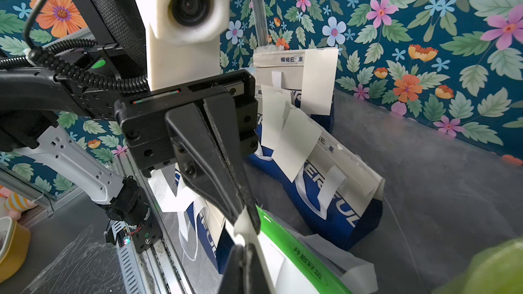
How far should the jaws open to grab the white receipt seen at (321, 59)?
Roughly 7.0 cm
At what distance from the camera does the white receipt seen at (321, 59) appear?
Roughly 45.3 cm
